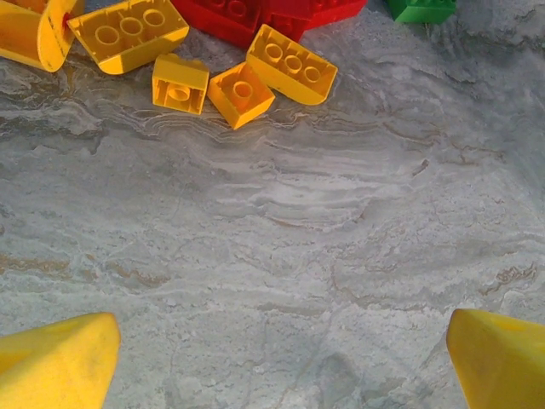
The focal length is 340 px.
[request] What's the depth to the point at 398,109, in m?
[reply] 0.293 m
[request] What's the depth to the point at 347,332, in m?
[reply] 0.228 m
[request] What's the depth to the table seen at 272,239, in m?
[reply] 0.227 m
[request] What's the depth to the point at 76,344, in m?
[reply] 0.076 m
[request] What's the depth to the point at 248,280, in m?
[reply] 0.214 m
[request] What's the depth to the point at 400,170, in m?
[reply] 0.277 m
